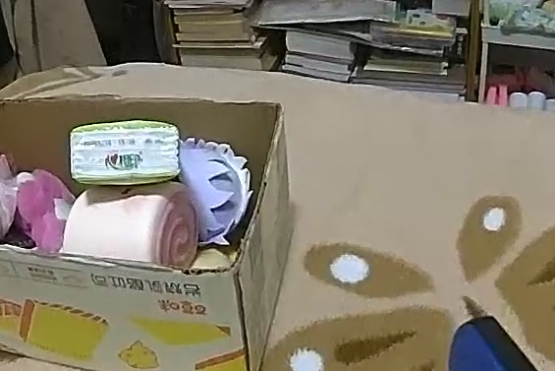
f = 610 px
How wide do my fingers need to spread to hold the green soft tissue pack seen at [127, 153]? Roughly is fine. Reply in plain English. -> The green soft tissue pack seen at [127, 153]: about 32 millimeters.
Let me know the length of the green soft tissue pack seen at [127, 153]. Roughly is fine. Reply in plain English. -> It's 54 millimeters long.
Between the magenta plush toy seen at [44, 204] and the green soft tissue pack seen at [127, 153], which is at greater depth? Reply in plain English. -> It's the magenta plush toy.
